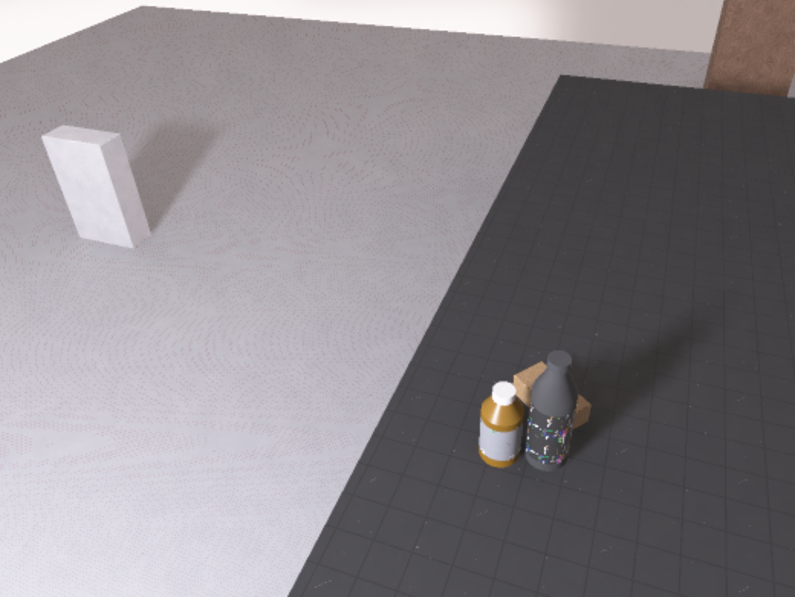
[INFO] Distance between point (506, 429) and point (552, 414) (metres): 0.067 m
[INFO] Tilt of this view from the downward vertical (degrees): 52°
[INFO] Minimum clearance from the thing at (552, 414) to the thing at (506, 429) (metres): 0.007 m
